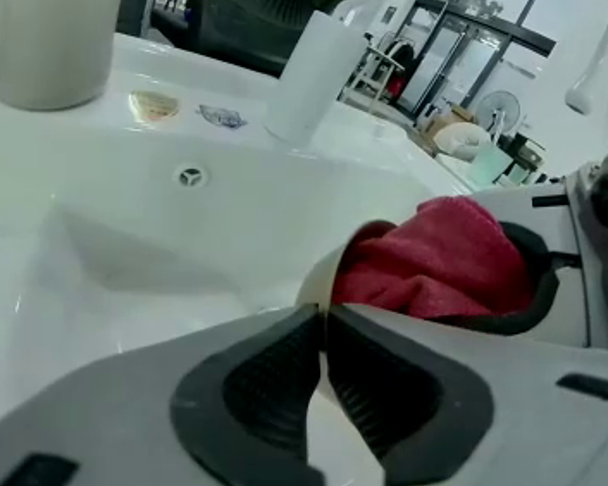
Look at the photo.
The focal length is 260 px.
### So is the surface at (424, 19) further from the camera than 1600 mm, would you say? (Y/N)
Y

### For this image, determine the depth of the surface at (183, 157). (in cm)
17.6

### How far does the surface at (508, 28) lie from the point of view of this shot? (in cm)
261.7

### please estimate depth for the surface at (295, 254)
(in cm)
30.4

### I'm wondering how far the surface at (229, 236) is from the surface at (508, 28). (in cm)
536.9

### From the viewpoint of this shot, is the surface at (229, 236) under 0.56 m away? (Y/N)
Y

